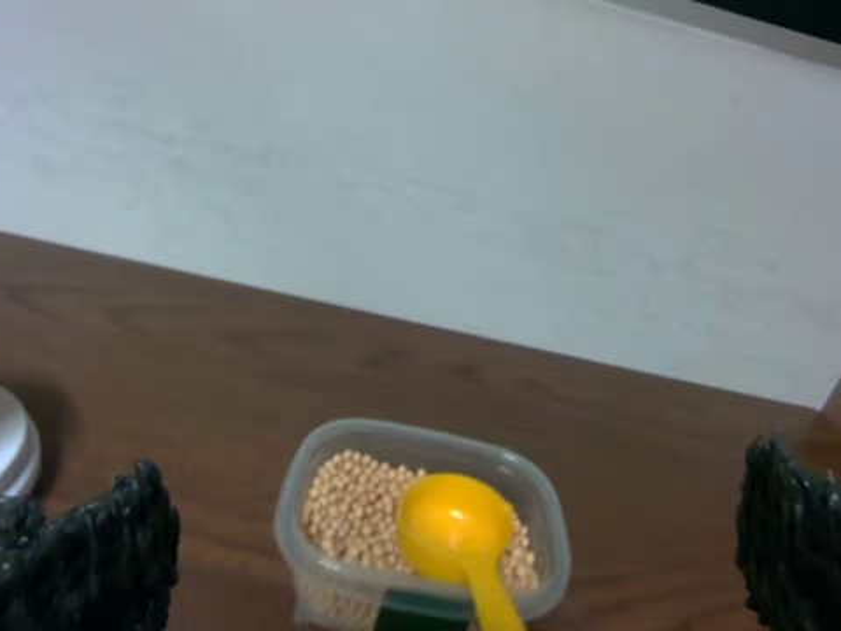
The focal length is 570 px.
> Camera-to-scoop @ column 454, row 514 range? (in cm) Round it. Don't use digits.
thirty-two centimetres
